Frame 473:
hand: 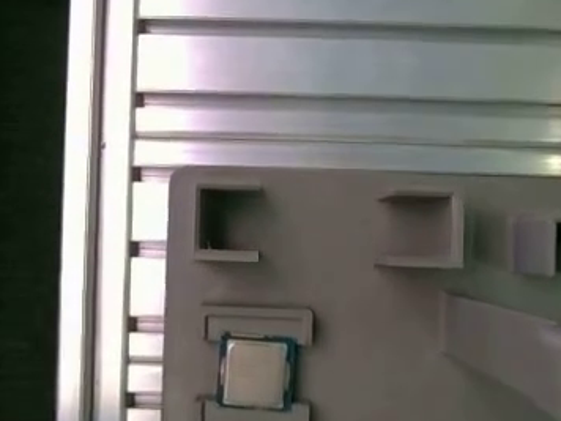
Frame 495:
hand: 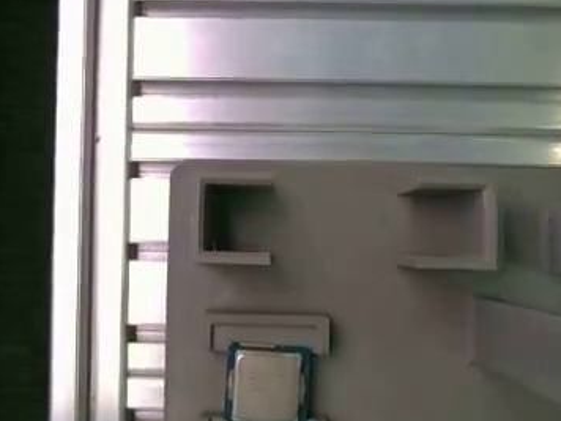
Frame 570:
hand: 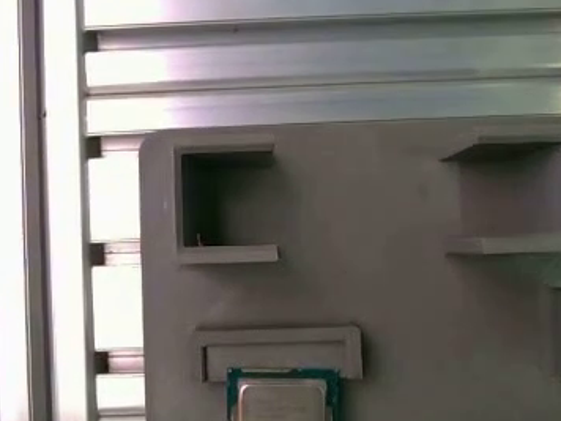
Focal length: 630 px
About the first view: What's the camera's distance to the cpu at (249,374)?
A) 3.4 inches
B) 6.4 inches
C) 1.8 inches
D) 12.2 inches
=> D
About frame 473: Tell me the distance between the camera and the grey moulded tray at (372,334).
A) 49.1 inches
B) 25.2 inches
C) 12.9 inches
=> C
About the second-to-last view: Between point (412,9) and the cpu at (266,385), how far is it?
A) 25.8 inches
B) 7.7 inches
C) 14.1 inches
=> B
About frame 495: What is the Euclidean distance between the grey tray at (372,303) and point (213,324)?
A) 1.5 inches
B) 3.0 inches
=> B
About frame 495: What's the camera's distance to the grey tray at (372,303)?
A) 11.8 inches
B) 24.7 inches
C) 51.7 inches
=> A
